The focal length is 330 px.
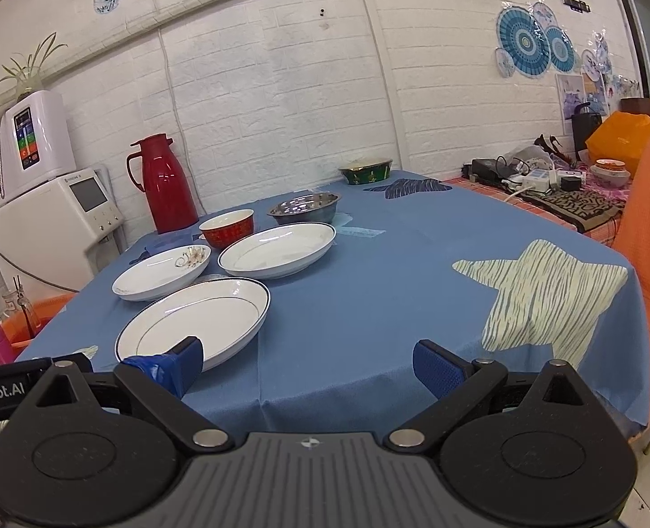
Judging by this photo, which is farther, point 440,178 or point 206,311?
point 440,178

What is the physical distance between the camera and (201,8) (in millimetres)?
786

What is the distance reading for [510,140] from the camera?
1.105 m

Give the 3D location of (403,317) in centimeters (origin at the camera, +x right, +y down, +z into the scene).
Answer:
(7.3, 5.0, 30.4)

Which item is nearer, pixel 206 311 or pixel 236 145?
pixel 206 311

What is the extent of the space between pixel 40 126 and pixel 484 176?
1.386m

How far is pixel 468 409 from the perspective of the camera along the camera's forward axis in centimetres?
6.6

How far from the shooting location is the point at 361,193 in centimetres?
80.8

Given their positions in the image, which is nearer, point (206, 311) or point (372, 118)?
point (206, 311)

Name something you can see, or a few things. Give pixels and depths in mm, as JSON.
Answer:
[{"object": "blue-rimmed plate", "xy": [195, 321], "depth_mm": 360}, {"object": "green bowl", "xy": [366, 170], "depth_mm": 907}, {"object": "red bowl", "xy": [227, 228], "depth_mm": 566}, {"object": "thin-rimmed plate", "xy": [278, 249], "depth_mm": 528}, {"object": "cluttered side table", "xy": [550, 186], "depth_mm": 818}, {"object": "flower-printed plate", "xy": [161, 271], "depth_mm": 552}]

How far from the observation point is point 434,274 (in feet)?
1.206

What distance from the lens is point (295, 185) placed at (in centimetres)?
105.0

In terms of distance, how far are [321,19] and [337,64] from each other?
0.550 ft

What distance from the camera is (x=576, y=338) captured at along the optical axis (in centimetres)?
25.6

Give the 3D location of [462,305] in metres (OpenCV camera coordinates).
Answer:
(0.131, 0.040, 0.301)

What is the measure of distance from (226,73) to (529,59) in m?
1.181

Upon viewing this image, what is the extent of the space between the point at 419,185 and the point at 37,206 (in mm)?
1058

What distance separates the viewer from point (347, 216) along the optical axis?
65.1 cm
